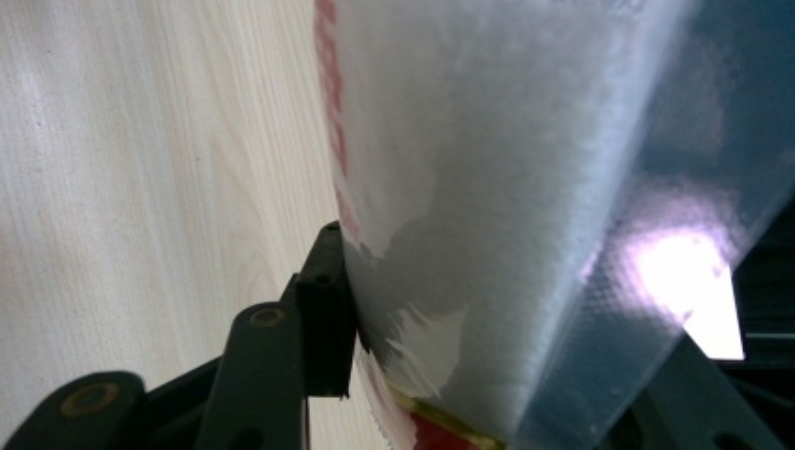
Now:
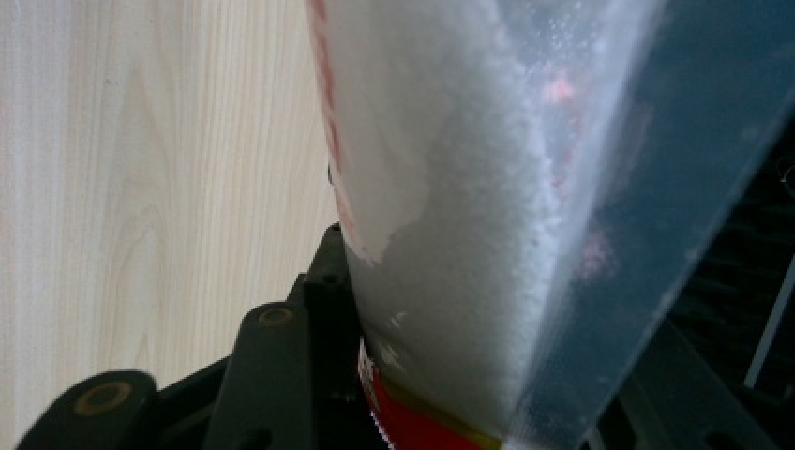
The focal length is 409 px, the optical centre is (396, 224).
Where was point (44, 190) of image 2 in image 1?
[175, 255]
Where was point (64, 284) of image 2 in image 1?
[207, 331]
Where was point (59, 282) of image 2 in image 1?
[203, 329]
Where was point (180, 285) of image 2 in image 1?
hidden
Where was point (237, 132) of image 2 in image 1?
[308, 179]
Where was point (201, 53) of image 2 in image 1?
[260, 122]
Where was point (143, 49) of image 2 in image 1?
[217, 130]
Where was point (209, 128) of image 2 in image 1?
[284, 181]
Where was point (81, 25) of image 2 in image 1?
[170, 124]
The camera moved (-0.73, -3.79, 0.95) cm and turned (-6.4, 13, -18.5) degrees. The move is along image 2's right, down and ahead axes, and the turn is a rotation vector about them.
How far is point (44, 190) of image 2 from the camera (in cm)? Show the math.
Match in image 1: (175, 255)
Lens distortion: small
Corrected for the turn = (175, 255) rotated by (6.4, -13, 18.5) degrees = (44, 110)
Parallax in y = 110 - 190 = -80 px
Pixels from centre = 110 - 224 = -114 px
Depth = (focal length × move down - pixels from centre × move ahead) / parallax = (409 × (-3.79) - (-114) × 0.95) / (-80) = (-1550.11 - (-108.3)) / (-80) = -1441.81 / (-80) = 18.0 cm
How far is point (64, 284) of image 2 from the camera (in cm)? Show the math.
Match in image 1: (207, 331)
Lens distortion: small
Corrected for the turn = (207, 331) rotated by (6.4, -13, 18.5) degrees = (63, 207)
Parallax in y = 207 - 284 = -77 px
Pixels from centre = 207 - 224 = -17 px
Depth = (focal length × move down - pixels from centre × move ahead) / parallax = (409 × (-3.79) - (-17) × 0.95) / (-77) = (-1550.11 - (-16.15)) / (-77) = -1533.96 / (-77) = 19.9 cm
